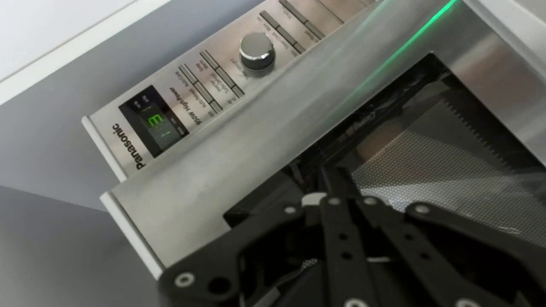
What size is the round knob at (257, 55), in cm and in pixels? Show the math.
True span ≈ 3.0 cm
Opposite edges: (257, 32), (257, 70)
Apparent span = 70 - 32 = 38 px
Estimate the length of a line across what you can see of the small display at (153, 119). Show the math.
True span ≈ 3.2 cm
Opposite edges: (136, 132), (170, 108)
Apparent span = √((170 - 136)² + (132 - 108)²) = 42 px
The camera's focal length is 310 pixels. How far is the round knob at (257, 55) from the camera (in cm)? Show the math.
Depth = focal length × true span / apparent span = 310 × 3.0 / 38 = 24.5 cm
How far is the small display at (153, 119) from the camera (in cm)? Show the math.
Depth = focal length × true span / apparent span = 310 × 3.2 / 42 = 23.6 cm
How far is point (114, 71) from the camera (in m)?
0.289
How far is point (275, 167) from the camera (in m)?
0.202
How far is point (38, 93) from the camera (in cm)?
25.8
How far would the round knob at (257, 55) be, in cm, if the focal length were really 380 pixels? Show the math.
Depth = focal length × true span / apparent span = 380 × 3.0 / 38 = 30.0 cm
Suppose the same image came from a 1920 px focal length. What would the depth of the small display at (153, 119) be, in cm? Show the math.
Depth = focal length × true span / apparent span = 1920 × 3.2 / 42 = 146.3 cm
